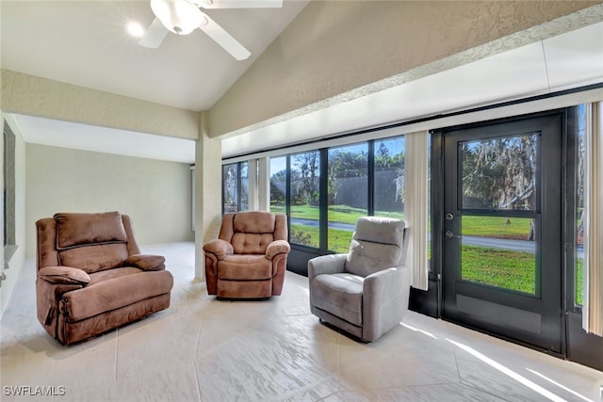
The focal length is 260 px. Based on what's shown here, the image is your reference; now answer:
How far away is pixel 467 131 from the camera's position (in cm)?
262

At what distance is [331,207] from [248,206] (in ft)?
7.23

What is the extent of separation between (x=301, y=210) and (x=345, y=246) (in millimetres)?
1070

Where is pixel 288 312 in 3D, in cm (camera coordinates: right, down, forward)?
(-14, 121, 285)

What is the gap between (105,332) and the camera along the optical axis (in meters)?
2.34

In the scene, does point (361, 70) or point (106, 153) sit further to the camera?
point (106, 153)

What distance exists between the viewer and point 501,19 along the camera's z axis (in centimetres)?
129

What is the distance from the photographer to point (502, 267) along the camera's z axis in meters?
2.46

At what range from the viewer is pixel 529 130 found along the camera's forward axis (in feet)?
7.50

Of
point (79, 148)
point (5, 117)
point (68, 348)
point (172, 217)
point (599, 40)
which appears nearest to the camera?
point (599, 40)

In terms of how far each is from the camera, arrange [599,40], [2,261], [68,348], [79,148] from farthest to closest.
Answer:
[79,148]
[2,261]
[68,348]
[599,40]

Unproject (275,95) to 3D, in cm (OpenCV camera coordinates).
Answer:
(-26, -106, 264)

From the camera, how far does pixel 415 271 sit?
2.87 metres

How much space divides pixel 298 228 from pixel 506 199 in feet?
9.57

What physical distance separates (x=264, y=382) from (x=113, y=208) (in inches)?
237

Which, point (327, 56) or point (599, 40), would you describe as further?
point (327, 56)

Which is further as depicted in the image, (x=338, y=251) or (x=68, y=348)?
(x=338, y=251)

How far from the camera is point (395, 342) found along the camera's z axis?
226 cm

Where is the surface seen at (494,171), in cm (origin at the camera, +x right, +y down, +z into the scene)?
(184, -28, 251)

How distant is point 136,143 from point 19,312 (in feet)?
10.3

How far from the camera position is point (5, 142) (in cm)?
354

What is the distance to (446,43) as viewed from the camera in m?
1.47

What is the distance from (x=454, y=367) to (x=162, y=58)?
3749 millimetres
